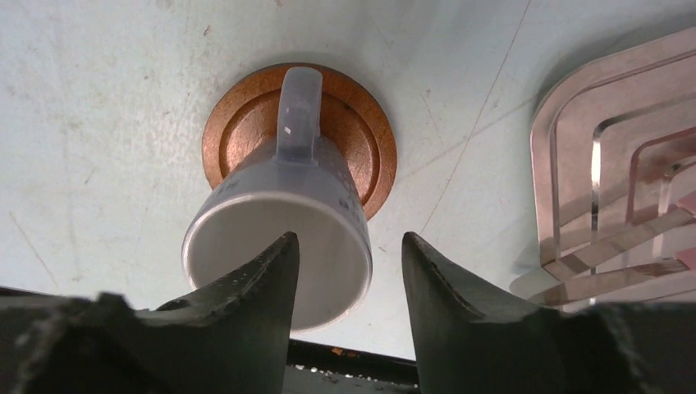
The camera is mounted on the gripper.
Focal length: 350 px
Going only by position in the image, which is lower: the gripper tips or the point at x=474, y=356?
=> the point at x=474, y=356
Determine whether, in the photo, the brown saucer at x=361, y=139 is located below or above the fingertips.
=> above
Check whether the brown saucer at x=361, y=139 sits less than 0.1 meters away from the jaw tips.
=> yes
